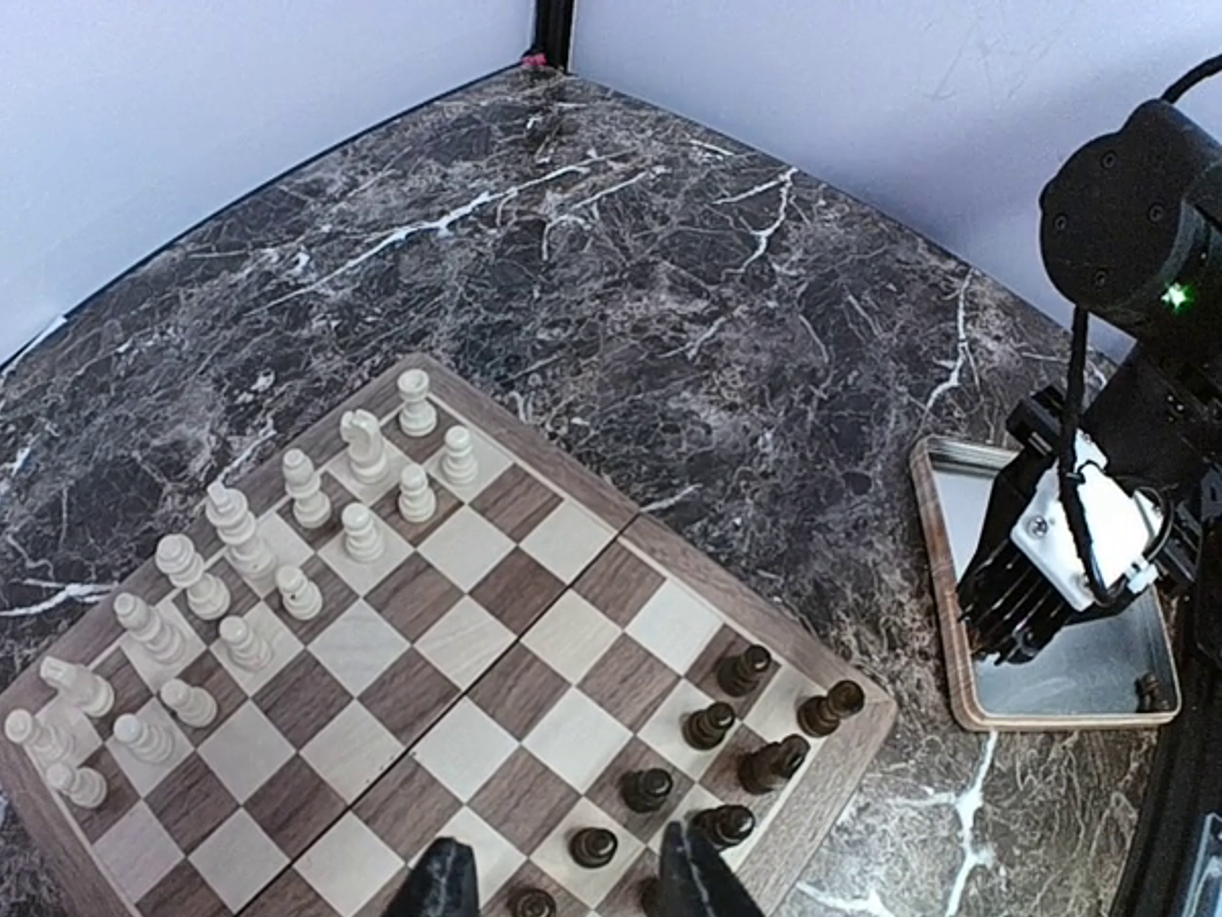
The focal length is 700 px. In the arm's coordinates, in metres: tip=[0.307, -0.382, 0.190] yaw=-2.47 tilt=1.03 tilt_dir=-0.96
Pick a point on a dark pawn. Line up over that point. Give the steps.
Dark pawn: pixel (740, 673)
Where the gripper would land: (526, 895)
Gap right in the image: about 0.078 m
Gap up in the image: about 0.077 m
Image right, in the arm's axes = (cos(yaw), sin(yaw)) = (cos(-2.47), sin(-2.47)) = (-0.783, -0.622)
Image up, in the arm's axes = (-sin(yaw), cos(yaw)) = (0.622, -0.783)
Move = gap right * image right + gap up * image up = 0.078 * (-0.783, -0.622) + 0.077 * (0.622, -0.783) = (-0.013, -0.109) m
Target = tip + move = (0.307, -0.382) + (-0.013, -0.109) = (0.294, -0.491) m
Length of the move = sqrt((-0.013)^2 + (-0.109)^2) = 0.110 m
Lined up before the move (within 0.02 m)? 0.110 >= 0.02, so no
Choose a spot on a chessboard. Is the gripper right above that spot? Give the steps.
Chessboard: pixel (522, 653)
Where the gripper would land: (526, 895)
Gap right in the image: about -0.002 m
Gap up in the image: about 0.092 m
Image right, in the arm's axes = (cos(yaw), sin(yaw)) = (cos(-2.47), sin(-2.47)) = (-0.783, -0.622)
Image up, in the arm's axes = (-sin(yaw), cos(yaw)) = (0.622, -0.783)
Move = gap right * image right + gap up * image up = -0.002 * (-0.783, -0.622) + 0.092 * (0.622, -0.783) = (0.059, -0.071) m
Target = tip + move = (0.307, -0.382) + (0.059, -0.071) = (0.366, -0.453) m
Length of the move = sqrt(0.059^2 + (-0.071)^2) = 0.092 m
Lined up (within 0.02 m)? 0.092 >= 0.02, so no
